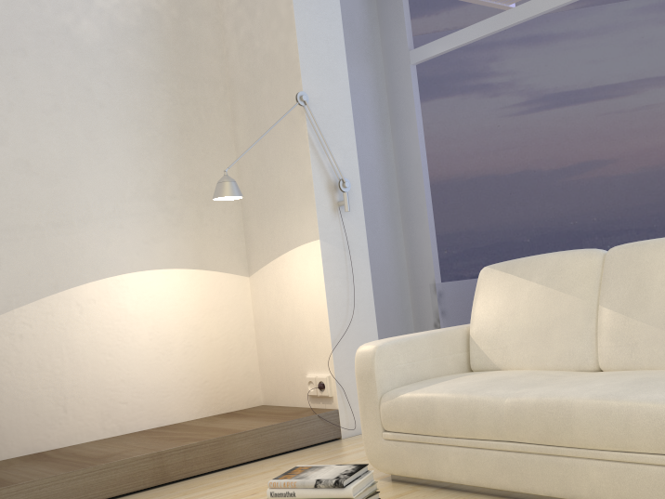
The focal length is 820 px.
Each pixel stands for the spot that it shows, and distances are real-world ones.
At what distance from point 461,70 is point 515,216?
2.02 metres

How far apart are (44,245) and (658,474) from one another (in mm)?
3104

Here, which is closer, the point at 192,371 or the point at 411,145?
the point at 192,371

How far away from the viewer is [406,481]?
10.8 ft

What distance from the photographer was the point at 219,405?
4.78 m

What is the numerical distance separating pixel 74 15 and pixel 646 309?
328cm

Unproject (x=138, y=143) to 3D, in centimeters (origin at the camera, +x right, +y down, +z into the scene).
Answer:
(-109, -60, 464)

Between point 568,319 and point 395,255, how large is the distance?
4203 millimetres

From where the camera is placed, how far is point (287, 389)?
15.7 feet

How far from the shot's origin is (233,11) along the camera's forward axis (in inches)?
196

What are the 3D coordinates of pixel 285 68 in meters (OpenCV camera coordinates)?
(-0.26, -1.01, 4.63)

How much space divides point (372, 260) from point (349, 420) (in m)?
2.97

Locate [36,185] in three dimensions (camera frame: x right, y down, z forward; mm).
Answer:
(-1524, -330, 4234)

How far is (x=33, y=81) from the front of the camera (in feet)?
14.1

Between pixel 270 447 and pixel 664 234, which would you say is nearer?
pixel 270 447

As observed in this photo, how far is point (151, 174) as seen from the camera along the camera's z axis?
15.3 feet

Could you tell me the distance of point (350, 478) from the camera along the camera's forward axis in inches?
111

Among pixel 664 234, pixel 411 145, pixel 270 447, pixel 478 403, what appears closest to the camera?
pixel 478 403

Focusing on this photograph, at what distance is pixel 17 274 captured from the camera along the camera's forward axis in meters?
4.11

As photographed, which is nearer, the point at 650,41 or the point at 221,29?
the point at 221,29

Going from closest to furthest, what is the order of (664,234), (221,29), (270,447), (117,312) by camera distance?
(270,447) < (117,312) < (221,29) < (664,234)

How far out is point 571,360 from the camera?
10.8 feet

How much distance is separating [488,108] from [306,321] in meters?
6.79
